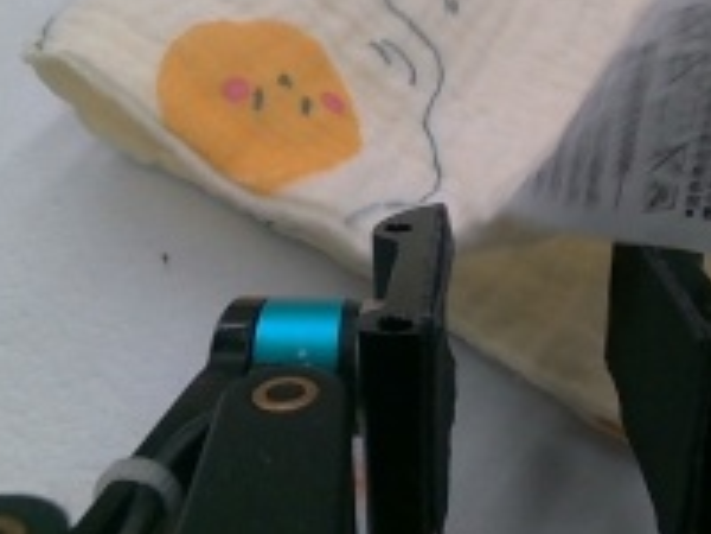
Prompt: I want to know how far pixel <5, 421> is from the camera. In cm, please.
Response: It's roughly 13.9 centimeters from the lens.

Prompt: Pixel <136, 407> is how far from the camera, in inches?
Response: Pixel <136, 407> sits about 5.4 inches away.

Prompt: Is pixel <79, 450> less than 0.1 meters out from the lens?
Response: No.

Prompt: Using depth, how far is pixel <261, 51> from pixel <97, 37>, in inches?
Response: I'd say 1.2 inches.

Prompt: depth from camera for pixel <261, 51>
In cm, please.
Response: 15.3 centimeters or so.

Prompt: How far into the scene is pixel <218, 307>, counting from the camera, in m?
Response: 0.144 meters, roughly.

